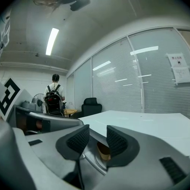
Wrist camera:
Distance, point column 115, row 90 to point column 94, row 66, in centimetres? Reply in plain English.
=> The segment joining point column 115, row 90 and point column 94, row 66 has a length of 87.4 cm.
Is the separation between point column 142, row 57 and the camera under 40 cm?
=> no
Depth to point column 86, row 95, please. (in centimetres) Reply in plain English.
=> Looking through the camera, point column 86, row 95 is about 158.0 cm away.
